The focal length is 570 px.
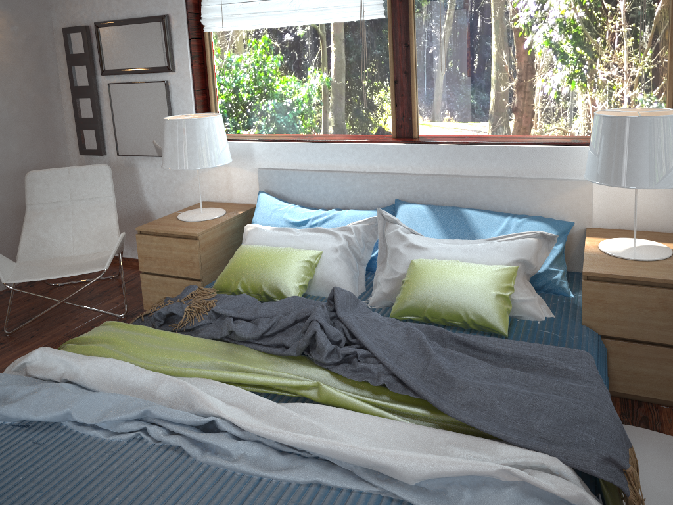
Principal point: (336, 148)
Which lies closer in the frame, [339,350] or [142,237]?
[339,350]

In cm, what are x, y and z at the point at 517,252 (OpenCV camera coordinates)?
(77, 45, 245)

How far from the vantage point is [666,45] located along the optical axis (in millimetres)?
2658

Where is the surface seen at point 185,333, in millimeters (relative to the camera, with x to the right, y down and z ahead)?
(-600, 734, 2273)

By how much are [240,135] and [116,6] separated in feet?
3.94

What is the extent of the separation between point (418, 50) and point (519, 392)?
78.1 inches

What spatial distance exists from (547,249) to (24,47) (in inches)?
138

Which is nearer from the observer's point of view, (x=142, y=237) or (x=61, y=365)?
(x=61, y=365)

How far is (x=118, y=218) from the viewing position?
4.12 meters

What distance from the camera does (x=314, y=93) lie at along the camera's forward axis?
3.46m

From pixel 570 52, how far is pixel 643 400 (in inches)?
61.9

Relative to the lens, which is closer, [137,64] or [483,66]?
[483,66]

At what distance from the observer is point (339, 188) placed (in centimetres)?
329

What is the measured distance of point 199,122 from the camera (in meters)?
3.15

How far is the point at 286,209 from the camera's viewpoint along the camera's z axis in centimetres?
321

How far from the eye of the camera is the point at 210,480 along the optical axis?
151 cm

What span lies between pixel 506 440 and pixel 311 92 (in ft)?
7.73

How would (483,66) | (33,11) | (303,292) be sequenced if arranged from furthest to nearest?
(33,11), (483,66), (303,292)

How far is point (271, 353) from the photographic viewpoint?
1.99m

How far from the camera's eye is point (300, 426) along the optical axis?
64.7 inches

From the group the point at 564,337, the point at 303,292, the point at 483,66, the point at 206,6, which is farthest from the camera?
the point at 206,6

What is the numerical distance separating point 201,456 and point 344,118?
2.12m

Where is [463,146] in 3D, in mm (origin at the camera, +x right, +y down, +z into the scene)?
(659, -7, 2989)
